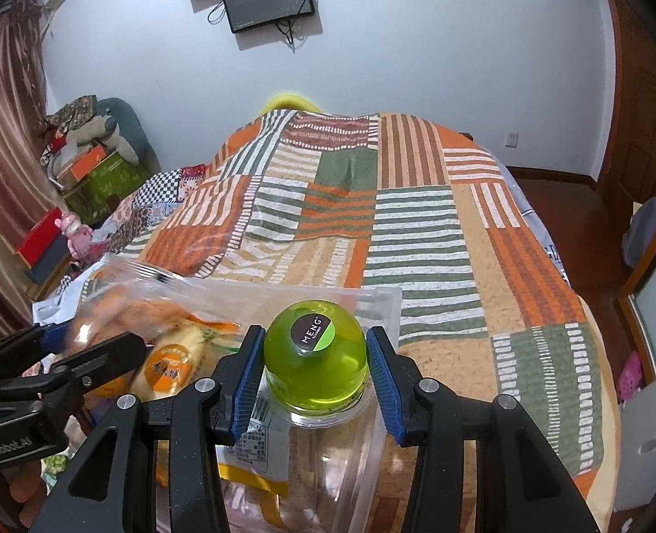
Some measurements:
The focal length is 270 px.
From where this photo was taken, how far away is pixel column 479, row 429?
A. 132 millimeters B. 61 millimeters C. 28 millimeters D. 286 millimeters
B
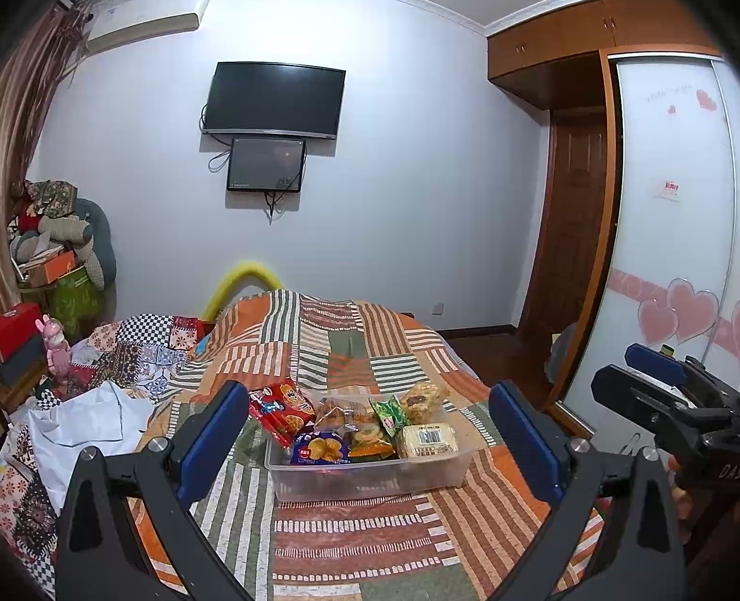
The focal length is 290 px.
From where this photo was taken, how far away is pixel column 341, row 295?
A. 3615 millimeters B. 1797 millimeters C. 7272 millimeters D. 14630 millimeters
B
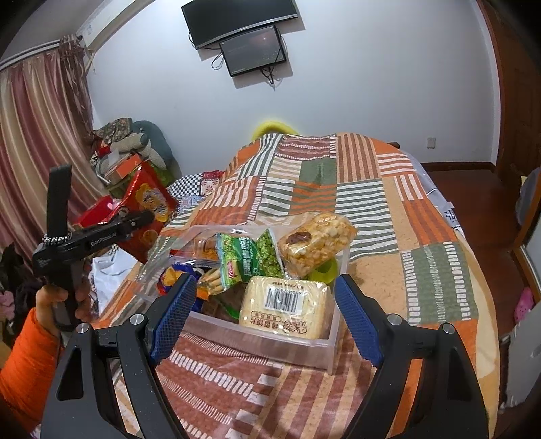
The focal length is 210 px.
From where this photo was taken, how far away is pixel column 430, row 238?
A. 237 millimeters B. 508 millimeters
A
